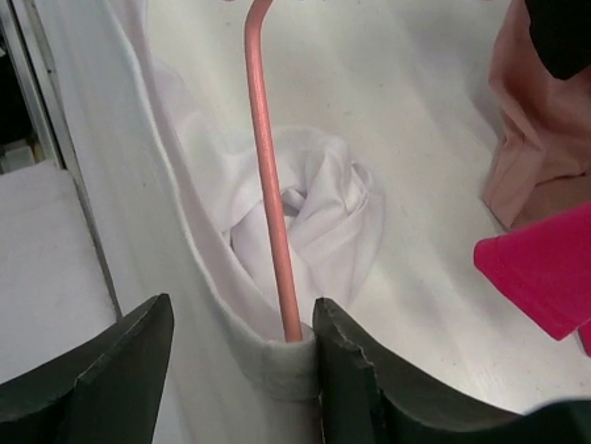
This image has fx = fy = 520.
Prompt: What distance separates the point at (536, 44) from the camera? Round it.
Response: 0.37 m from the camera.

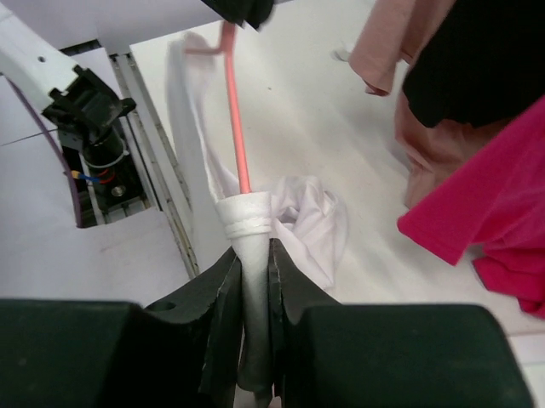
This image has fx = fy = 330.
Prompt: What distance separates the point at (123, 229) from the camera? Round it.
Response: 0.48 m from the camera.

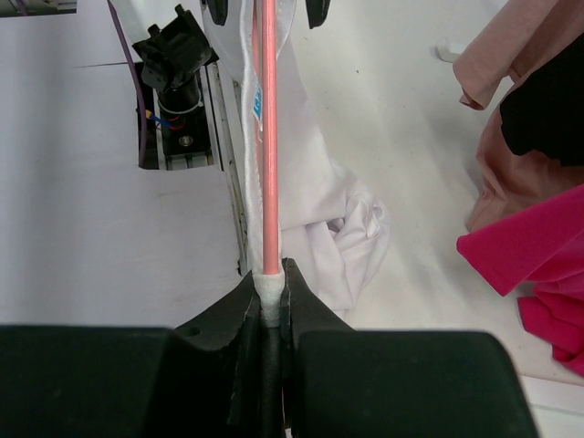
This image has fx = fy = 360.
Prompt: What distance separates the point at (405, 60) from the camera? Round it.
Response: 0.65 m from the camera.

